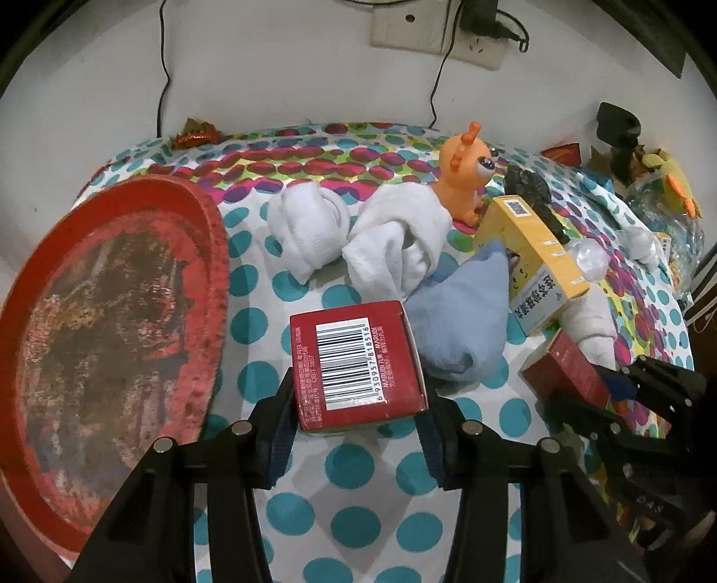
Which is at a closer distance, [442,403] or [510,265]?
[442,403]

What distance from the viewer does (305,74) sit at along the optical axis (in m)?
0.24

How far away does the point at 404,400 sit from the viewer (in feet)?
0.29

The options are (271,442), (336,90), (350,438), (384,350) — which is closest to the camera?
(271,442)

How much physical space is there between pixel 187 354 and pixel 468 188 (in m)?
0.23

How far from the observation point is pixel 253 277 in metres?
0.17

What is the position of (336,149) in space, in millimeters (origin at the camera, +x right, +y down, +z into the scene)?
(-23, -170, 268)

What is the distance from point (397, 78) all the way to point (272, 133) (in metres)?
0.17

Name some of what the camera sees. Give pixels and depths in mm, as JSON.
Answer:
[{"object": "red box", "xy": [356, 363], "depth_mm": 95}]

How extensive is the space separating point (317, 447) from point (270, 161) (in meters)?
0.26

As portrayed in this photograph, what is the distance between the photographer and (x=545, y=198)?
0.629ft

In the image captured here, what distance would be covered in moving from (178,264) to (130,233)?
0.302ft

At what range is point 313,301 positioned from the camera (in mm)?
169

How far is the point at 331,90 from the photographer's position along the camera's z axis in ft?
0.87

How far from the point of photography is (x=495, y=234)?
0.17 meters

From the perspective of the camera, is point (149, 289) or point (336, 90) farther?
point (336, 90)

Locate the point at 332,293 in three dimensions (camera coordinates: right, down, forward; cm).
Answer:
(-1.6, -0.7, 17.3)

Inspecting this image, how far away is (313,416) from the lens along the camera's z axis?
3.36 inches
